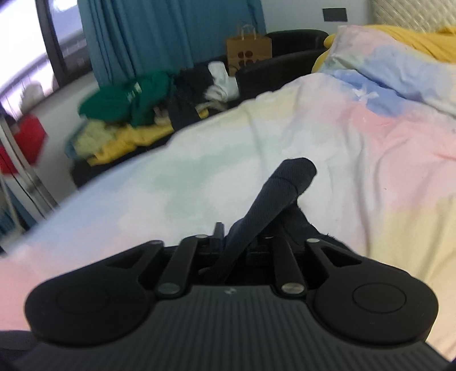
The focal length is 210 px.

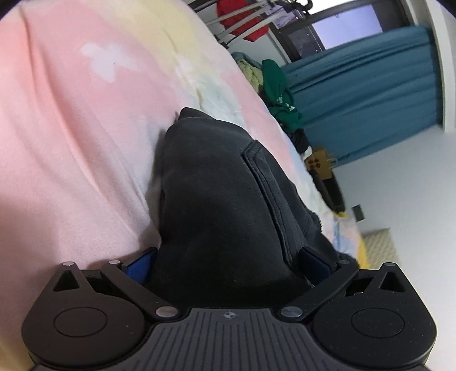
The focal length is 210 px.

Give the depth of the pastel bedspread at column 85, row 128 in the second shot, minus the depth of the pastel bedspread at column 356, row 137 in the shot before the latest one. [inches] -4.8
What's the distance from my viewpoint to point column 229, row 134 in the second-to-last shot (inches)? 11.9
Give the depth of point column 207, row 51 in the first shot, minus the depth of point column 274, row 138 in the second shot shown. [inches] 25.6
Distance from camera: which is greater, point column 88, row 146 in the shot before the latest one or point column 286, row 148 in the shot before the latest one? point column 88, row 146 in the shot before the latest one
